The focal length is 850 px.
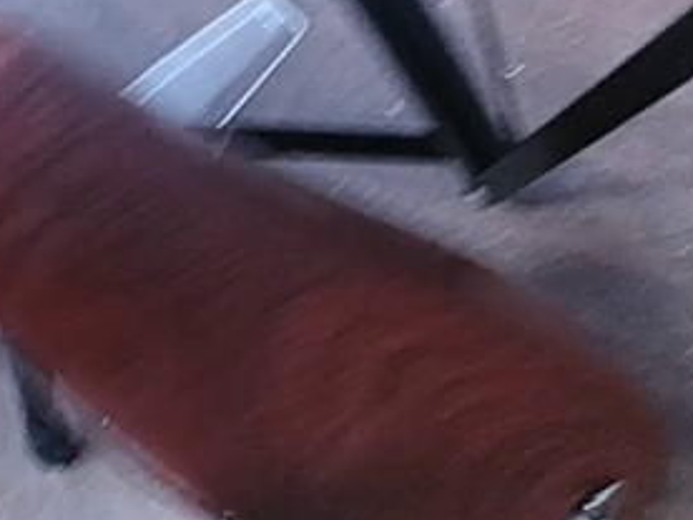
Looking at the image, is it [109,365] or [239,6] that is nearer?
[109,365]

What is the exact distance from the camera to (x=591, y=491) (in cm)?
18.2

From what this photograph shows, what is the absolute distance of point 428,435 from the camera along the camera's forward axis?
139 millimetres

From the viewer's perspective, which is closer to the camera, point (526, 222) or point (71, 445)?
point (526, 222)

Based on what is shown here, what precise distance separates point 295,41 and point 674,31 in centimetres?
25.8

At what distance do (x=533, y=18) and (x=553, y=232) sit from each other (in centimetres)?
9.5

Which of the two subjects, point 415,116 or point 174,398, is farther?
point 415,116

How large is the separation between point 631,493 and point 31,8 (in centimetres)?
48.1

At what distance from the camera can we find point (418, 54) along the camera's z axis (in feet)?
0.713

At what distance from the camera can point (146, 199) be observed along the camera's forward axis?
0.316 feet

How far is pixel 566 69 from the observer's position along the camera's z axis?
11.67 inches

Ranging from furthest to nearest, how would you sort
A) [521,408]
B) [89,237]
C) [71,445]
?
[71,445], [521,408], [89,237]

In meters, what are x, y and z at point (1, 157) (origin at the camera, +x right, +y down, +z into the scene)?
(-0.037, -0.011, 0.085)

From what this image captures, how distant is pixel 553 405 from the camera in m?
0.160

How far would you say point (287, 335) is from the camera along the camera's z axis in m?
0.115

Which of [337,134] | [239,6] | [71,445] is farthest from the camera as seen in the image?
[239,6]

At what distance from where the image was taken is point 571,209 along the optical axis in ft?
0.883

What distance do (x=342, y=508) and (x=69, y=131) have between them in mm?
77

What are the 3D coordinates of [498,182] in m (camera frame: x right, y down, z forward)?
(0.044, -0.022, 0.246)

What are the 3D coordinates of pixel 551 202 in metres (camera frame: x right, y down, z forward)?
(0.067, -0.018, 0.274)

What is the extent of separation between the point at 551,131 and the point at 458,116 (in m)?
0.044

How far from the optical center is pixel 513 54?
0.311 meters

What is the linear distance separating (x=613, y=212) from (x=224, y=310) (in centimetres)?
18.4
